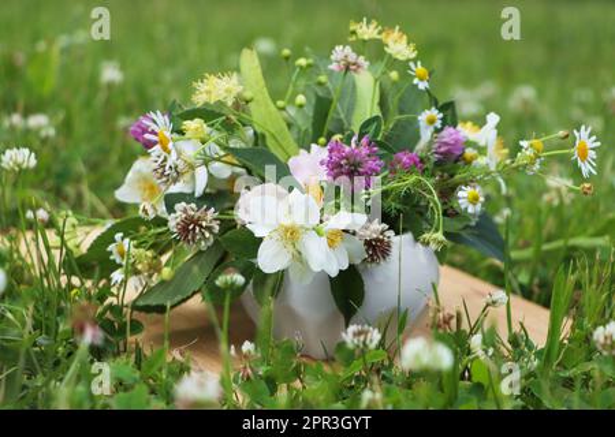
[INFO] the wooden board at 242,328 to the purple flower at 353,161 straight line: 0.115 meters
[INFO] 3D dist the spot at 164,154 to the green leaf at 265,108: 0.072 meters
[INFO] the green leaf at 265,108 depth from viewpoint: 0.754 meters
